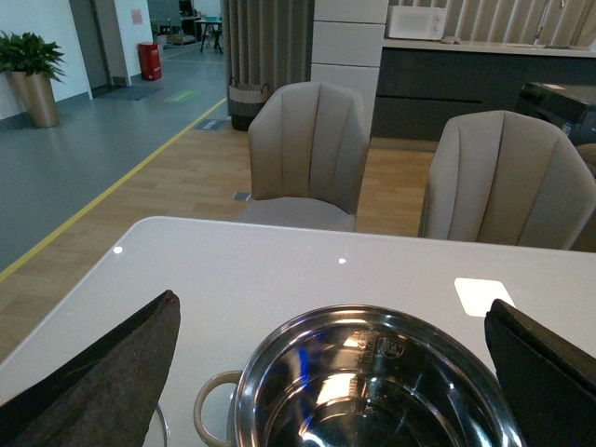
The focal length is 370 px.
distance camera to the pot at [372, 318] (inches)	16
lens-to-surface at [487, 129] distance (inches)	45
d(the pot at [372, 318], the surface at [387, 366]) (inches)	2
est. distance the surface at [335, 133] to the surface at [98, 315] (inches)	45
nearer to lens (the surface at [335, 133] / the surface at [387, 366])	surface at [387, 366]
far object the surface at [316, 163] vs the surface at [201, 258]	surface at [316, 163]
